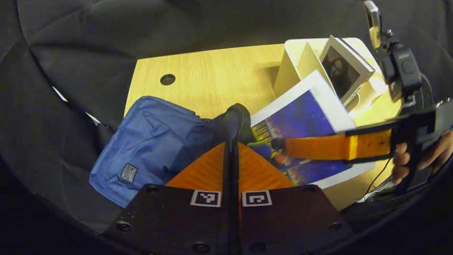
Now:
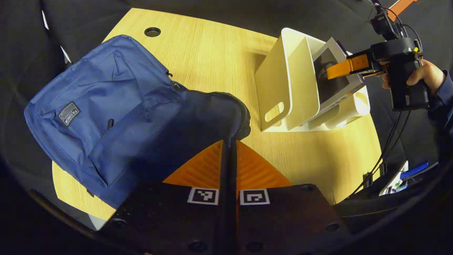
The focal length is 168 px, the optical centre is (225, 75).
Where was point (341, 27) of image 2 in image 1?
[335, 14]
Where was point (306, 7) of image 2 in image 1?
[297, 9]
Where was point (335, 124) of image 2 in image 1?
[360, 109]
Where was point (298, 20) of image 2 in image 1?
[294, 23]
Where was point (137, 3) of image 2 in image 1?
[141, 54]
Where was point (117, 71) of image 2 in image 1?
[153, 127]
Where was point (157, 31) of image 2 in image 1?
[172, 77]
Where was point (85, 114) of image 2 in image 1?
[143, 169]
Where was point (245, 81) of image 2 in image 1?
[266, 97]
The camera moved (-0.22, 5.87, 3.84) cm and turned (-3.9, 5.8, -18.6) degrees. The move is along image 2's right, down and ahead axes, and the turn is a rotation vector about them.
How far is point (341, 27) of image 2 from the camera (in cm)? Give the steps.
Match in image 1: (335, 14)
Lens distortion: too large to triangulate
Estimated depth ≈ 60.3 cm
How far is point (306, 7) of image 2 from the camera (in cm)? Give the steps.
Match in image 1: (297, 9)
Lens distortion: too large to triangulate
Estimated depth ≈ 53.4 cm
